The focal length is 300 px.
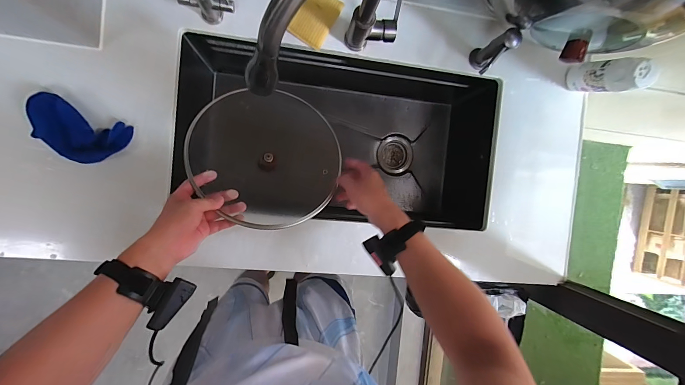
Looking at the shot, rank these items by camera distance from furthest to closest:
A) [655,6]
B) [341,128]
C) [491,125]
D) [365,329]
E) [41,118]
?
[365,329] > [341,128] > [491,125] > [41,118] > [655,6]

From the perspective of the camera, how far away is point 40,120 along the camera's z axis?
520mm

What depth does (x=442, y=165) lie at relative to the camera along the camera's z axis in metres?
0.89

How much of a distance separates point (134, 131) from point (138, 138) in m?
0.02

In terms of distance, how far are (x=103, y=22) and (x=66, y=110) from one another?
178mm

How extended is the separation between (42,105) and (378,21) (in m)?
0.62

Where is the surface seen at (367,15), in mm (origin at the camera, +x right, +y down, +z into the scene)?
(44, -310, 522)

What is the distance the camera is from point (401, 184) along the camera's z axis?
2.921 feet

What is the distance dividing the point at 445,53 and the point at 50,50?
76.9 centimetres

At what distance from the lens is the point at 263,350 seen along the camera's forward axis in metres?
0.45

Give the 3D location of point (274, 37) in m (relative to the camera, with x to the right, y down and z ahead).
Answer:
(-0.079, -0.180, 0.348)

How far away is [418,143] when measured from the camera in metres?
0.89

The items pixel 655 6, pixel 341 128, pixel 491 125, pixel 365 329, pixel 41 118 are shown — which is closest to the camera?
pixel 655 6

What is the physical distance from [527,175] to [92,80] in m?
0.92

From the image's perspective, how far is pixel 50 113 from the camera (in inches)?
20.64

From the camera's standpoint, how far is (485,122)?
0.73 m

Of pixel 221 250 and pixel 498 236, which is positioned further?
pixel 498 236

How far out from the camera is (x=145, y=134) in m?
0.59

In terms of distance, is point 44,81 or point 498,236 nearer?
point 44,81

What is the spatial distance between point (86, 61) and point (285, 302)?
600 mm

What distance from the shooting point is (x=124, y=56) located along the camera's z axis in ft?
1.88

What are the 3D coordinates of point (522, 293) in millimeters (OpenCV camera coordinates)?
(446, 251, 742)

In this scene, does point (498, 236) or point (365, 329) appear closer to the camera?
point (498, 236)
